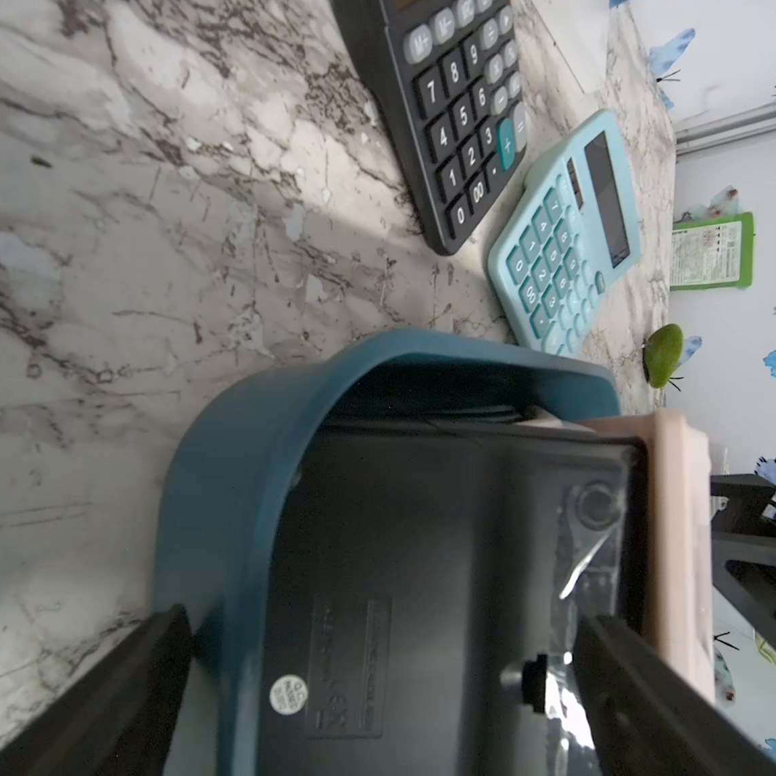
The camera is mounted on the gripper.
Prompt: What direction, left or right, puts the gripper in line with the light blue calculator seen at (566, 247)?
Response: Right

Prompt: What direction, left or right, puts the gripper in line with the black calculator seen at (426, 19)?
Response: Right

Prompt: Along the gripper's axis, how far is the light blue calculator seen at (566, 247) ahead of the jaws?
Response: About 9.2 in

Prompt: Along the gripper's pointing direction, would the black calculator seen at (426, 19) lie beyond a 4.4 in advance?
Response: Yes

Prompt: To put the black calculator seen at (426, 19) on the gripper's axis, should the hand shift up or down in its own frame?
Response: Up

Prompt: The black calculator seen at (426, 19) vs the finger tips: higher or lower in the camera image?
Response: Higher

